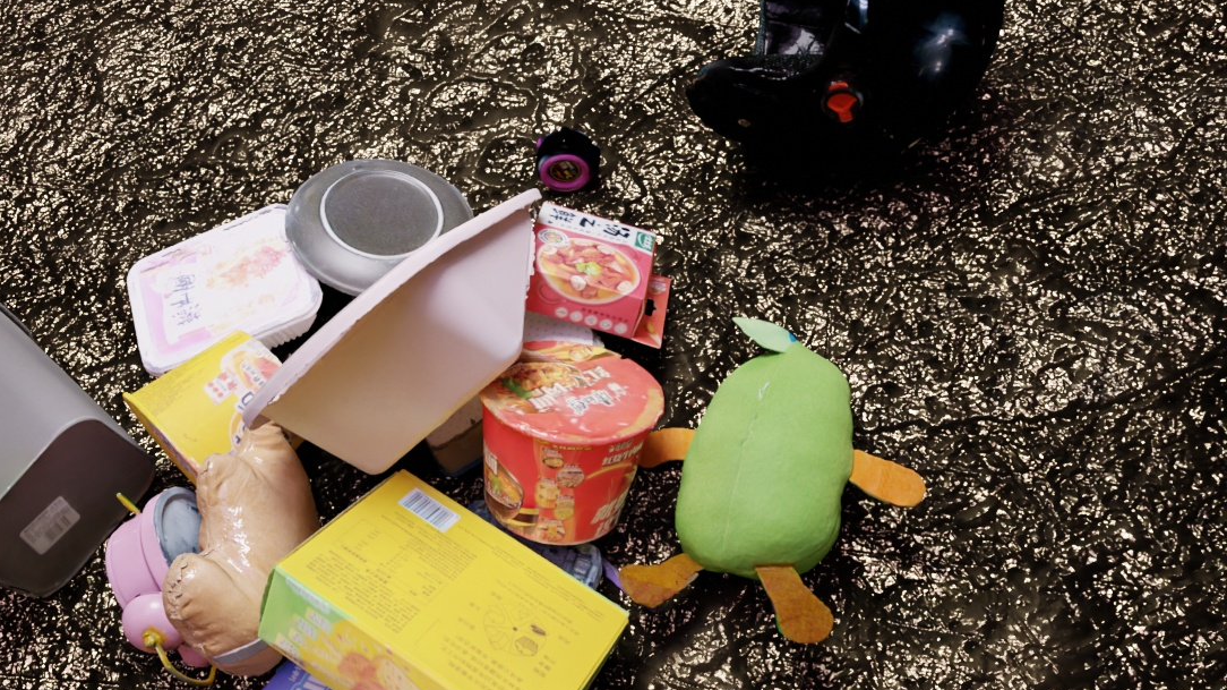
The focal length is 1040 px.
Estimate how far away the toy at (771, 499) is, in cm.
76.9
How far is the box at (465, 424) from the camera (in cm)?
87.2
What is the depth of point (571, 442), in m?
0.729
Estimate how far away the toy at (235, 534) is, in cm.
78.9
